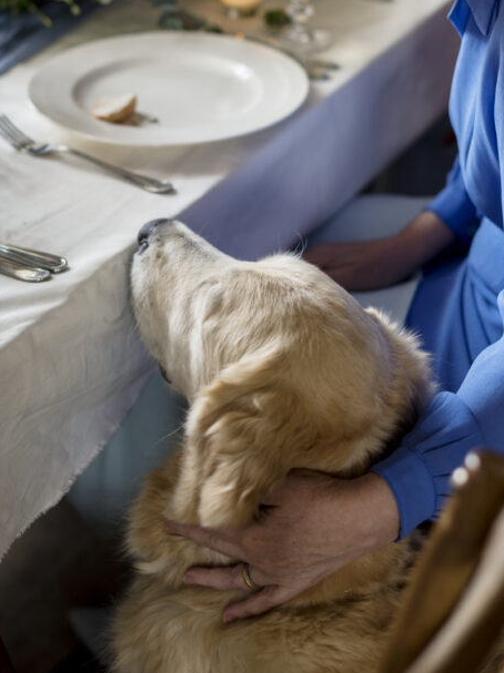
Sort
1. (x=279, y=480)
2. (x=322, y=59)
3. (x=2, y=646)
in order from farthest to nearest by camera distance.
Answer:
1. (x=322, y=59)
2. (x=2, y=646)
3. (x=279, y=480)

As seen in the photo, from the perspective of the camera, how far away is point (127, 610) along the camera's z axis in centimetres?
126

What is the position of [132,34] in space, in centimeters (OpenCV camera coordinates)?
(-19, -48, 158)

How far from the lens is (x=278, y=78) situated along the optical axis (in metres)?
1.49

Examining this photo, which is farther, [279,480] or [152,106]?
[152,106]

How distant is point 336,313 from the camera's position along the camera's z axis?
1.07 meters

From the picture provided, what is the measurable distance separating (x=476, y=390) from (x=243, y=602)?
34cm

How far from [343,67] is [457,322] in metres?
0.45

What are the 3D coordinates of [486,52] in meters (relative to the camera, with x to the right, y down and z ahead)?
(0.28, -0.34, 1.20)

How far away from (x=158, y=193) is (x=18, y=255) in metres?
0.21

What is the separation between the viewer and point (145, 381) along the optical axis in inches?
53.0

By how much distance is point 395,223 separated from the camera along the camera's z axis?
176cm

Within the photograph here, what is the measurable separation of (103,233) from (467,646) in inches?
31.3

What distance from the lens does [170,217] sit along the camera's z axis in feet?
4.04

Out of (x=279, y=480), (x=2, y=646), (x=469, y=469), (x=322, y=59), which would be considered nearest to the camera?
(x=469, y=469)

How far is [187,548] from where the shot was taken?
119 centimetres

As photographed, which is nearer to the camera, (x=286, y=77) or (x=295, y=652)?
(x=295, y=652)

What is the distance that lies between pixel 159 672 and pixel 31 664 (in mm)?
675

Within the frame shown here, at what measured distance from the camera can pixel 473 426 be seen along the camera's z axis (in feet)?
3.61

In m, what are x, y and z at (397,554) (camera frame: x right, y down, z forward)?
(0.16, 0.24, 1.16)

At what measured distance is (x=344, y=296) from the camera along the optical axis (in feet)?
3.66

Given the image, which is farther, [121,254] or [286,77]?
[286,77]

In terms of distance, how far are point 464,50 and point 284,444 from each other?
65 cm
